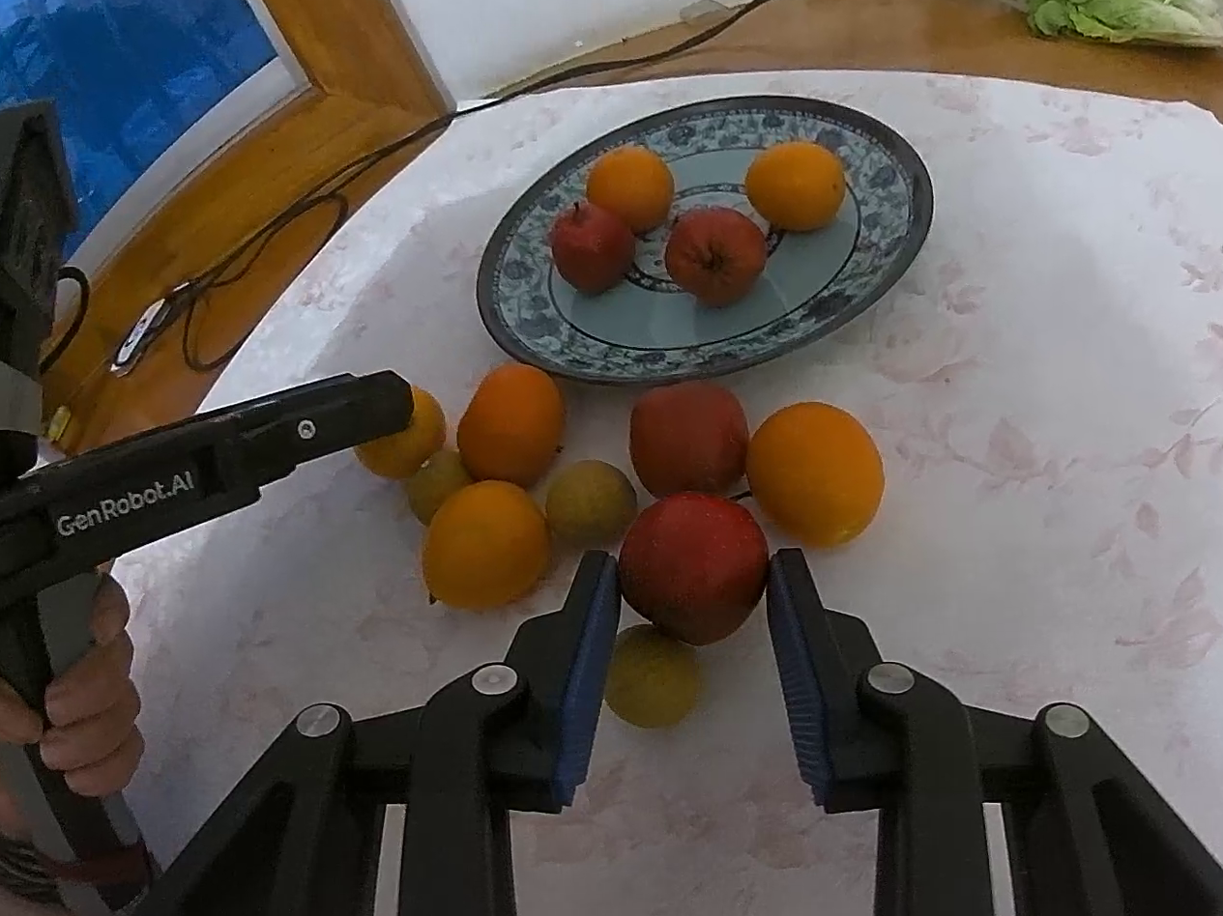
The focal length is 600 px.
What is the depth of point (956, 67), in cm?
28.8
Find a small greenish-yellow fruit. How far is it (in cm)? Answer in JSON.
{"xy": [653, 676], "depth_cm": 11.8}
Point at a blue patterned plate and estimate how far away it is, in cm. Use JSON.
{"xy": [899, 249], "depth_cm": 17.7}
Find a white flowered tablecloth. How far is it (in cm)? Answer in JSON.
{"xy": [1131, 443], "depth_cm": 13.3}
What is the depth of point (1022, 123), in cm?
23.0
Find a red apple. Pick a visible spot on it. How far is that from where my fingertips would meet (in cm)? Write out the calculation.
Where the fingertips would meet: pixel (701, 576), depth ~ 12.9 cm
Red apple: pixel (693, 563), depth ~ 11.0 cm
Forward = object depth - fingertip depth = 11.0 - 12.9 = -1.9 cm
Right of the fingertips ~ -0.2 cm
Down from the fingertips ~ -0.8 cm
Straight-line distance = sqrt(forward**2 + right**2 + down**2) = sqrt((-1.9)**2 + (-0.2)**2 + (-0.8)**2) = 2.1 cm
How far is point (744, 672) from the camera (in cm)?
13.1
